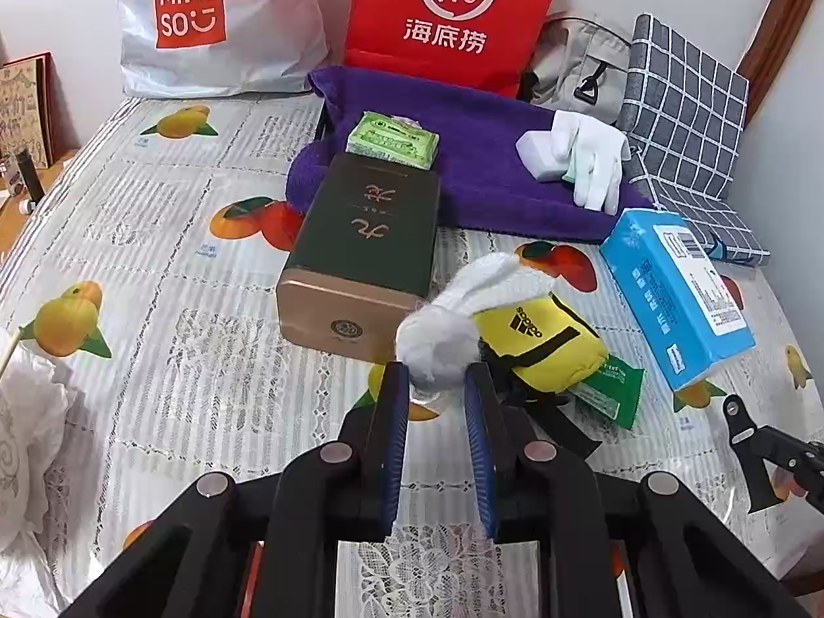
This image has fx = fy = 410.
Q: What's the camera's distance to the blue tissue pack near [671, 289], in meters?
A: 0.284 m
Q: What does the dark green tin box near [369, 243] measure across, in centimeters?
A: 7.6 cm
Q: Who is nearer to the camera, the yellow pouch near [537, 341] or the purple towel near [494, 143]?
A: The yellow pouch
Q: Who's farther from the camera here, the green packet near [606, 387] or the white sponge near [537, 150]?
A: The white sponge
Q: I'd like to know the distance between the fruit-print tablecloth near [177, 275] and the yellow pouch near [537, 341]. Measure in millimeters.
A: 248 mm
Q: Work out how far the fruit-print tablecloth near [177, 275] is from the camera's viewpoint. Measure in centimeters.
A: 24.0 cm
